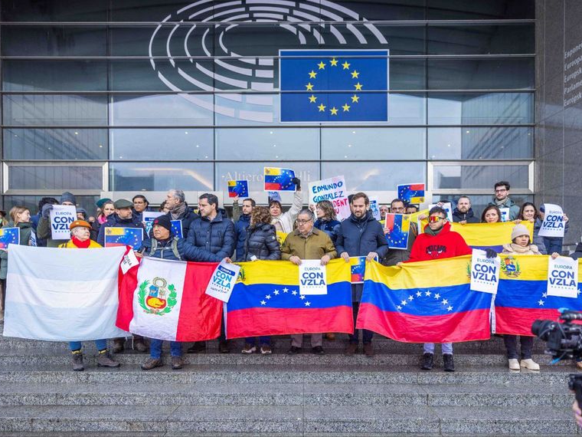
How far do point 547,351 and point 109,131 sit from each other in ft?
51.8

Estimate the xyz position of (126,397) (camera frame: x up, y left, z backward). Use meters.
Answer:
(-2.07, 1.90, -6.63)

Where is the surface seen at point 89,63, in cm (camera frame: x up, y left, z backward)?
(469, 610, -1737)

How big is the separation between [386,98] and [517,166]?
4.37m

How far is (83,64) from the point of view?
57.0 ft

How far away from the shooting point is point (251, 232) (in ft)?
26.8

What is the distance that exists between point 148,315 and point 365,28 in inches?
498

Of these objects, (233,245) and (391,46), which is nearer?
(233,245)

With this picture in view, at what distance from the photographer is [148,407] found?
6530mm

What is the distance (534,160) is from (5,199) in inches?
615

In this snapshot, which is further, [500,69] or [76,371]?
[500,69]

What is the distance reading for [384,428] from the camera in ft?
19.7

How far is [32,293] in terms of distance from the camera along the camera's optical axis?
7629 mm

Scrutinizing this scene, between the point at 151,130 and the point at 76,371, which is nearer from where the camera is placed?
the point at 76,371

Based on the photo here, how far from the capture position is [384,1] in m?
17.2

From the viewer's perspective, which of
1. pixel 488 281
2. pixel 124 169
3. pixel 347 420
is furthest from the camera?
pixel 124 169

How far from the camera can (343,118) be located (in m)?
17.0

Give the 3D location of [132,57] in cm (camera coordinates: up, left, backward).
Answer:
(486, 476, -1728)

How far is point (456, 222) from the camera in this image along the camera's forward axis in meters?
10.3

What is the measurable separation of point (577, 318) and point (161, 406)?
4780mm

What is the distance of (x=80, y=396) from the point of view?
6689 mm

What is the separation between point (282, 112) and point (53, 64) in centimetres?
711

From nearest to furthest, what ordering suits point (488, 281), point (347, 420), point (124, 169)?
point (347, 420)
point (488, 281)
point (124, 169)
